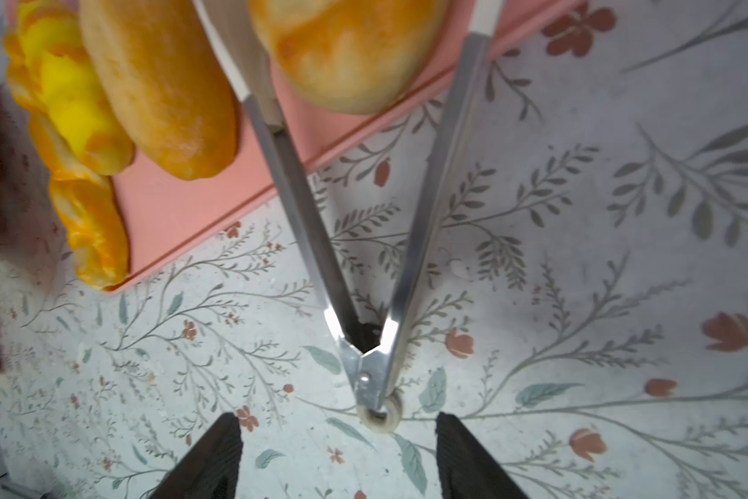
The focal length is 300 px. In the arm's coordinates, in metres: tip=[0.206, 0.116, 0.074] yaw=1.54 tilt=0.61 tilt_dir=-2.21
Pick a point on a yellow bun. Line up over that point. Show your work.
Yellow bun: pixel (349, 50)
Going straight down, the gripper lands at: (383, 373)
Offset right in the image ~ -0.007 m
Offset up in the image ~ 0.114 m
Image right, in the arm's axes = (cos(yaw), sin(yaw)) = (cos(1.54), sin(1.54)) = (0.031, 1.000)
Image up, in the arm's axes = (-sin(yaw), cos(yaw)) = (-1.000, 0.031)
Move = offset right * image right + offset up * image up = -0.007 * (0.031, 1.000) + 0.114 * (-1.000, 0.031) = (-0.114, -0.003) m
New position = tip + move = (0.206, 0.116) + (-0.114, -0.003) = (0.092, 0.113) m
Length of the move = sqrt((-0.114)**2 + (-0.003)**2) = 0.114 m
Already lined up (within 0.02 m)? 0.114 >= 0.02, so no
